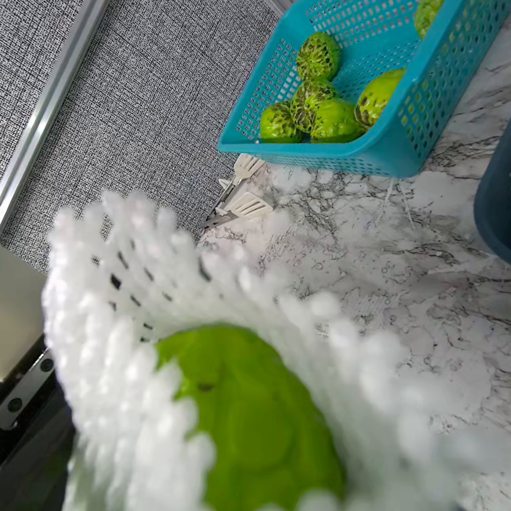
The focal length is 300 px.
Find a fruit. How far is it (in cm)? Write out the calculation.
Position in the image: (319, 55)
Edges: (296, 57), (340, 55)
Apparent size = sqrt((340 - 296)**2 + (57 - 55)**2) = 44 px
True size ~ 6.9 cm
Distance from the camera = focal length * true size / apparent size = 300 * 6.9 / 44 = 47.0 cm
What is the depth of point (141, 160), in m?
0.707
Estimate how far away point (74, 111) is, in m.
0.636
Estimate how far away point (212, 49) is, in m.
0.699
